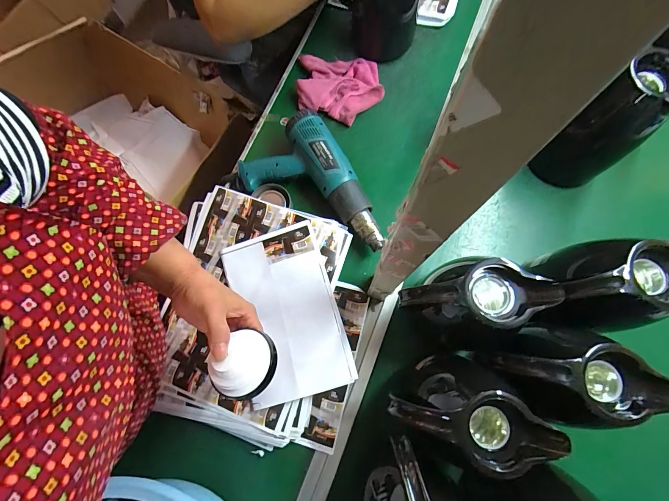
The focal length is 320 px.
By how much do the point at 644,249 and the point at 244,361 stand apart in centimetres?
45.7

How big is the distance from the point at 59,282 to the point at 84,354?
0.056 meters

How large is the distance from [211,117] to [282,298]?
902 mm

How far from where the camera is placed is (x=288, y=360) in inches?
19.22

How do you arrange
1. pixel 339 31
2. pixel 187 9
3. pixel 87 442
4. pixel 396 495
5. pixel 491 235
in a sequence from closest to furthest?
pixel 87 442
pixel 396 495
pixel 491 235
pixel 187 9
pixel 339 31

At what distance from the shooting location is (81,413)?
0.784ft

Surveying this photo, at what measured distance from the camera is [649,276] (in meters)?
0.366

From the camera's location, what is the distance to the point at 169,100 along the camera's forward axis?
116.3cm

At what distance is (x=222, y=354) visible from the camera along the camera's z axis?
1.084ft

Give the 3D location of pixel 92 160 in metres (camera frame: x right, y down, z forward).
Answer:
(-0.259, -0.097, 0.339)

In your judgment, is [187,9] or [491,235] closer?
[491,235]

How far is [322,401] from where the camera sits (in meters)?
0.504

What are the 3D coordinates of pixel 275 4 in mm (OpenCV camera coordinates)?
(-110, -456, 584)

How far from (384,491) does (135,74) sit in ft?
4.653

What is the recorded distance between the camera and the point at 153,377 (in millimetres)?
447

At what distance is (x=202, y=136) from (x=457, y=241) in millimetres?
1063

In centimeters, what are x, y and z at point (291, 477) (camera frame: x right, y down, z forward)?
(-6.5, 34.5, 48.0)

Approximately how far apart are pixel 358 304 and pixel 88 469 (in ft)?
1.251

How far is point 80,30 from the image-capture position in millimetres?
1056

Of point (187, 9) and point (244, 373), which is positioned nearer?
point (244, 373)

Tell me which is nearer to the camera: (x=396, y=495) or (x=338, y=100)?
(x=396, y=495)

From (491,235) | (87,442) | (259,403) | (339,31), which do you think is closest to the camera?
(87,442)

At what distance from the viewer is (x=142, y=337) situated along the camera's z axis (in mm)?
442
